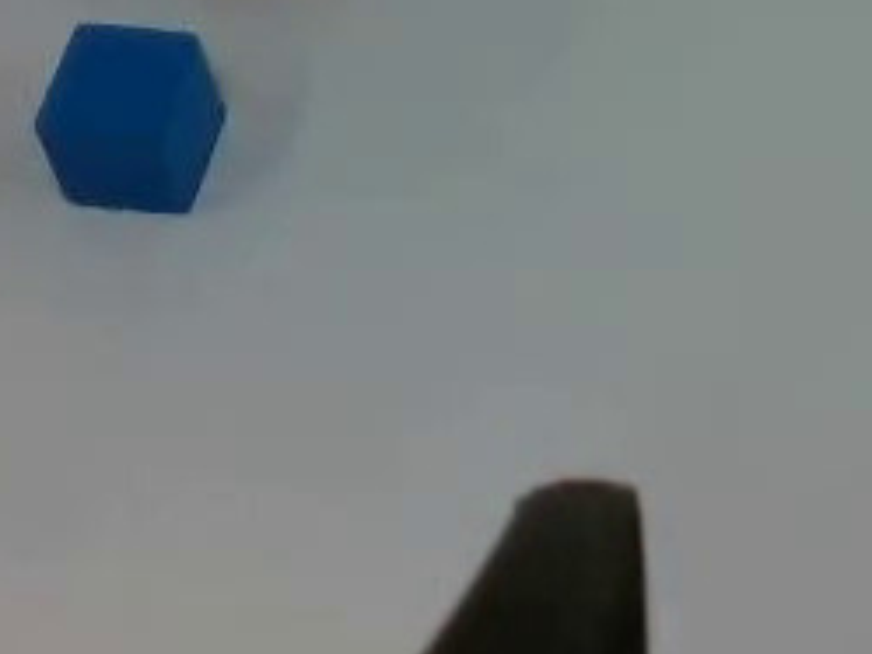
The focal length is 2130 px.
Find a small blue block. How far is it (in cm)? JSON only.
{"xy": [134, 110], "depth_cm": 46.2}
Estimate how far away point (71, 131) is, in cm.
46.1
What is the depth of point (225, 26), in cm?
51.3
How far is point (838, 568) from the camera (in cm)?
41.8
